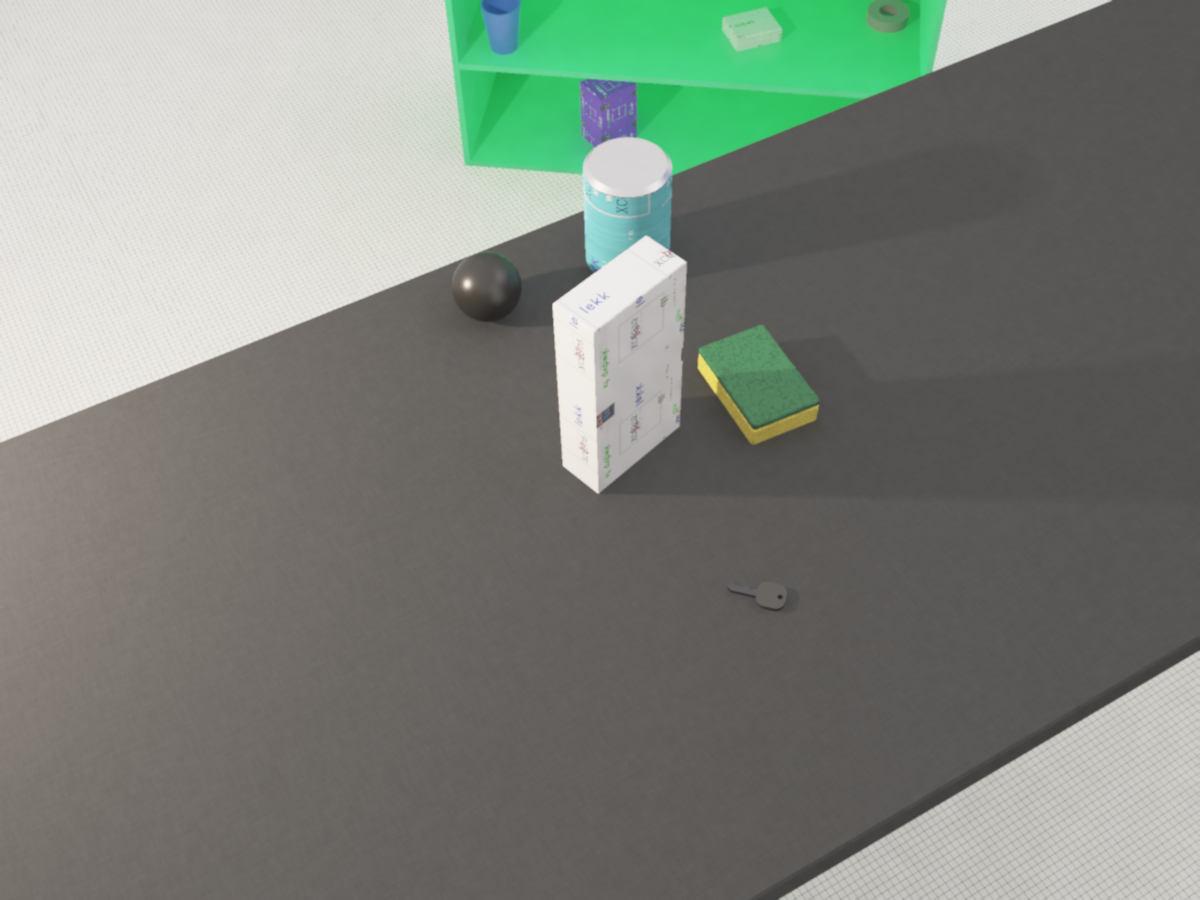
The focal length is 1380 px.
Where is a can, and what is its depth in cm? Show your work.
Position in the image: (625, 198)
Opposite edges: (584, 206), (670, 203)
Span in the image = √((670 - 584)² + (206 - 203)²) = 86 px
True span ≈ 7.2 cm
Distance = focal length × true span / span in the image = 1380 × 7.2 / 86 = 115.5 cm
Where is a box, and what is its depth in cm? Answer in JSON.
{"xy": [620, 361], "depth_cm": 98.0}
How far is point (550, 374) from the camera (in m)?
1.152
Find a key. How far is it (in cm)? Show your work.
Position in the image: (764, 595)
Opposite edges: (728, 585), (785, 599)
Span in the image = √((785 - 728)² + (599 - 585)²) = 59 px
True span ≈ 4.2 cm
Distance = focal length × true span / span in the image = 1380 × 4.2 / 59 = 98.2 cm
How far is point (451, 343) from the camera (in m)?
1.175
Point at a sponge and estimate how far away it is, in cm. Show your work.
Position in the image: (758, 384)
Opposite edges: (725, 406), (789, 361)
Span in the image = √((789 - 725)² + (406 - 361)²) = 78 px
True span ≈ 6.6 cm
Distance = focal length × true span / span in the image = 1380 × 6.6 / 78 = 116.8 cm
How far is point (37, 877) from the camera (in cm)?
89.5
